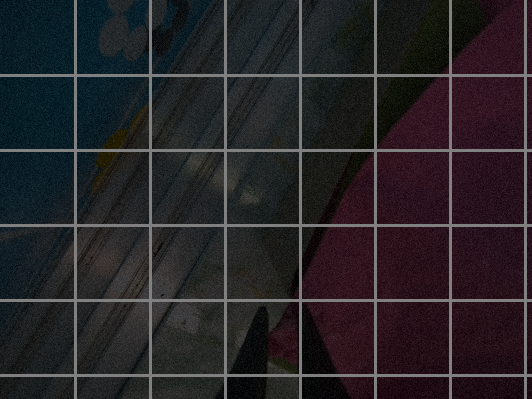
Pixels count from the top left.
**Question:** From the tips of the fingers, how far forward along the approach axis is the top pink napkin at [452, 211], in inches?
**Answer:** 0.8 inches

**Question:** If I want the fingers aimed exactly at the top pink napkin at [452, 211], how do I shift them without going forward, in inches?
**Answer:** 2.9 inches to the right, 1.4 inches up

